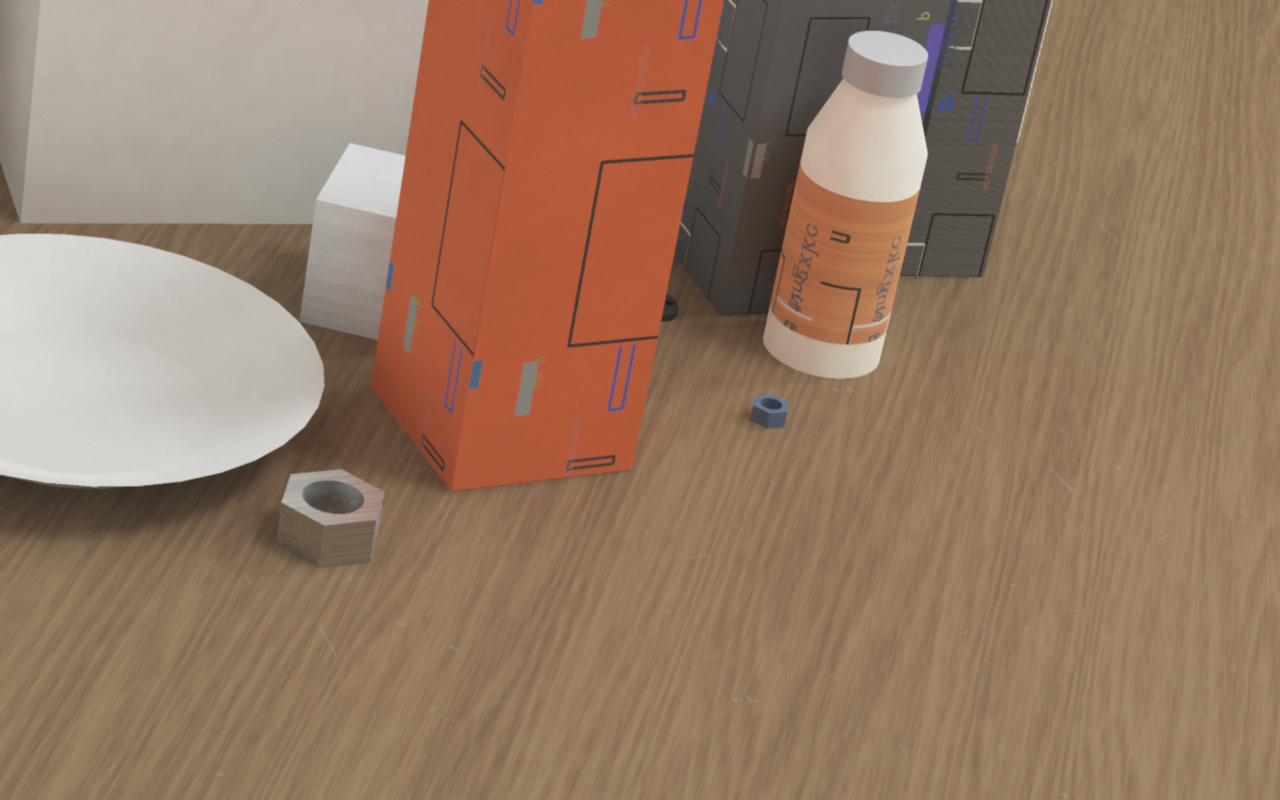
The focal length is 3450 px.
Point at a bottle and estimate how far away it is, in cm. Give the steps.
Position in the image: (851, 213)
Edges: (815, 375), (891, 33)
Size in pixels = √((891 − 815)² + (375 − 33)²) = 350 px
Physical size ≈ 13.4 cm
Distance from the camera = focal length × physical size ÷ size in pixels = 3450 × 13.4 ÷ 350 = 132.1 cm
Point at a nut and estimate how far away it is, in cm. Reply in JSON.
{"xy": [769, 411], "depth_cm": 127.6}
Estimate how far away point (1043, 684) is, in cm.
116.0
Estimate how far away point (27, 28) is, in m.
1.298
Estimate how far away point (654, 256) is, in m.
1.188
